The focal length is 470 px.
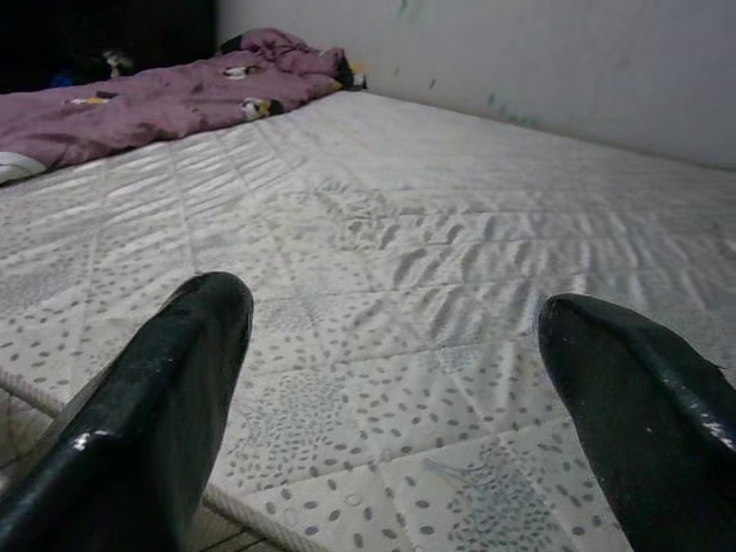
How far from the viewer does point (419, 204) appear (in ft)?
2.44

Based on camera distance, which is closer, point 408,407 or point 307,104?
point 408,407

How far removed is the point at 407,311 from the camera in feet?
1.60

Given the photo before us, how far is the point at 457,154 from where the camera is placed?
1.02m

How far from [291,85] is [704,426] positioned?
4.443 feet

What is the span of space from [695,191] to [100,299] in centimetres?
116.0

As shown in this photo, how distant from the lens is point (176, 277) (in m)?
0.49

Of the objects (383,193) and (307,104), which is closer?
(383,193)

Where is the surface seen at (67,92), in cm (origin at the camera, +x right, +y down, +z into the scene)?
(-66.7, -39.6, 102.1)

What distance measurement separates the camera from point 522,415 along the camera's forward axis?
1.257 feet

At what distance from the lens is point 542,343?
0.10 metres

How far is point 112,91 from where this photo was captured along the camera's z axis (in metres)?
1.07

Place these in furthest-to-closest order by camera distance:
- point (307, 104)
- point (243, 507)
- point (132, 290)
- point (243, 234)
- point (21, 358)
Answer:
point (307, 104) → point (243, 234) → point (132, 290) → point (21, 358) → point (243, 507)

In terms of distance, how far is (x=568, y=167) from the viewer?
41.61 inches

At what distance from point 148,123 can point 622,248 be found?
83.7cm

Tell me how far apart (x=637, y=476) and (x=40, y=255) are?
0.58 metres

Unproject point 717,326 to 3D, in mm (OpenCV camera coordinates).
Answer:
(411, 63, 552)

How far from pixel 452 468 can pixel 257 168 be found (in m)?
0.62

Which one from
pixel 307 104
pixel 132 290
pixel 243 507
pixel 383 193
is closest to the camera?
pixel 243 507

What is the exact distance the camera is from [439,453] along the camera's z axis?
33.9 cm

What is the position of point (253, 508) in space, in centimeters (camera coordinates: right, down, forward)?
(-7.3, 14.6, 28.7)

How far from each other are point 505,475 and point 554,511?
3.7cm

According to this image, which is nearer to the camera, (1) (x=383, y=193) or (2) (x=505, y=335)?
(2) (x=505, y=335)
